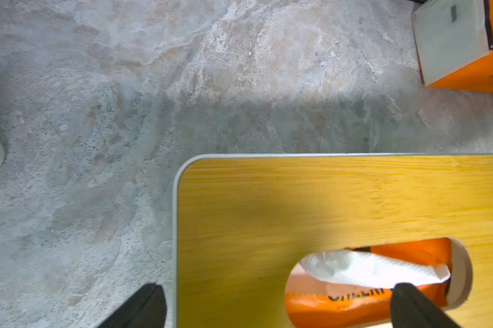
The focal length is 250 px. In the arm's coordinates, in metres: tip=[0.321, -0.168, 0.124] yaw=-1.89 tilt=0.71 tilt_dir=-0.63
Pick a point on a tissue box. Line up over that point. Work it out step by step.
Tissue box: at (312, 204)
Going straight down, the gripper lands at: (260, 274)
Error right in the image ≈ 0.029 m
Error up in the image ≈ 0.033 m
Image right, in the arm's axes = (cos(yaw), sin(yaw)) = (cos(-1.89), sin(-1.89)) = (-0.314, -0.949)
Image up, in the arm's axes = (-sin(yaw), cos(yaw)) = (0.949, -0.314)
Move = error right × image right + error up × image up = 0.029 × (-0.314, -0.949) + 0.033 × (0.949, -0.314) = (0.022, -0.038) m
Target = tip + move = (0.321, -0.168) + (0.022, -0.038) = (0.343, -0.206) m
Length of the move = √(0.022² + (-0.038)²) = 0.044 m
Lined up before moving (within 0.02 m)? 0.044 ≥ 0.02, so no
